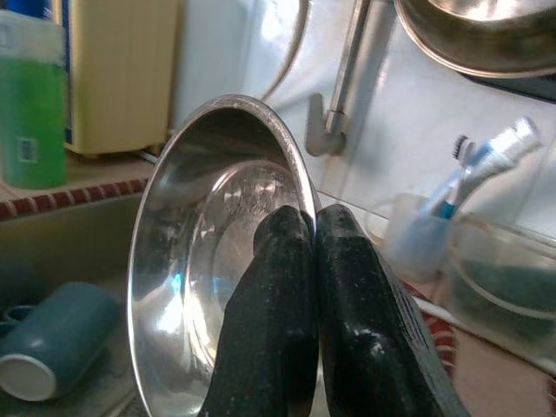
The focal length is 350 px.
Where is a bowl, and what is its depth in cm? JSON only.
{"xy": [201, 253], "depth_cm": 20.5}
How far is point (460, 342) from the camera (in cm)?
30.3
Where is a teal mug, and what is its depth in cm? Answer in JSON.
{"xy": [52, 348], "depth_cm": 31.9}
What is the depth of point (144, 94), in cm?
51.4
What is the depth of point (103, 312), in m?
0.376
